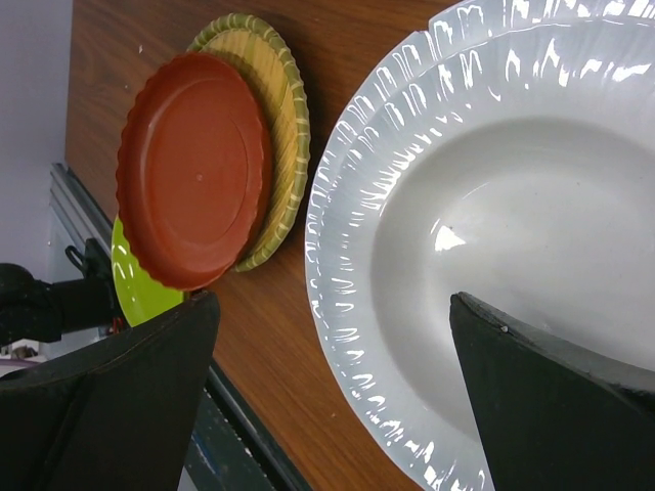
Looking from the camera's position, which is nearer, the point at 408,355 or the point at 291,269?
the point at 408,355

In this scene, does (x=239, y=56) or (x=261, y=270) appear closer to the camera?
(x=239, y=56)

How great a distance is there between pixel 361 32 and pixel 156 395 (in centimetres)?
21.1

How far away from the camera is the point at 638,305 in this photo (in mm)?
137

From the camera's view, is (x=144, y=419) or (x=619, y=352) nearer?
(x=144, y=419)

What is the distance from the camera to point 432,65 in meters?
0.15

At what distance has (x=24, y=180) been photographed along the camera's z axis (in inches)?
24.89

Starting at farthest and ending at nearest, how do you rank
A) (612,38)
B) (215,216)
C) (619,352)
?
1. (215,216)
2. (619,352)
3. (612,38)

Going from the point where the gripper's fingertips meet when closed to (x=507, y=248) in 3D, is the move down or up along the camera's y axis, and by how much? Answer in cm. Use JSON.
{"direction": "up", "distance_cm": 2.0}

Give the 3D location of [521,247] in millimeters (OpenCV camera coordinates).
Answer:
(75, -2, 163)

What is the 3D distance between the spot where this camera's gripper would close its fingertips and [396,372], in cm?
6.2

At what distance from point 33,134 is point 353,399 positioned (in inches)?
26.28

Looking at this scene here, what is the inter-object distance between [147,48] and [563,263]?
0.42 meters

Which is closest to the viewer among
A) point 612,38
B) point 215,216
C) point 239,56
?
point 612,38

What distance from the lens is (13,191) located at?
632mm

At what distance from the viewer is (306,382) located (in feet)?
0.95

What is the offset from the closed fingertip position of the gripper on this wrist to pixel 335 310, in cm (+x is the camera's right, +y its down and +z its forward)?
(0.1, 1.1, 5.2)

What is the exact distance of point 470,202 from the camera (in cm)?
17.3

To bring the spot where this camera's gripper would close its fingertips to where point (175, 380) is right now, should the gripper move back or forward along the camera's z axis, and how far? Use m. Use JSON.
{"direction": "back", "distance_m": 0.039}

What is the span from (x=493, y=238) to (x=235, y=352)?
25.1 centimetres

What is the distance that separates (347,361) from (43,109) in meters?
0.65

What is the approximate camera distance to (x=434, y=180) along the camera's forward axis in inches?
6.79

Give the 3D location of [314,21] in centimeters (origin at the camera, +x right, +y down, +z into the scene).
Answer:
(-1.3, -14.2, 24.7)

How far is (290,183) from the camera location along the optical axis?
0.812ft

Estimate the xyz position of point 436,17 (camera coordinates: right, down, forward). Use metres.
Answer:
(0.038, -0.089, 0.151)

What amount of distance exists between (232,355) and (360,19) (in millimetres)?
275

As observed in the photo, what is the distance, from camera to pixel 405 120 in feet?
0.54
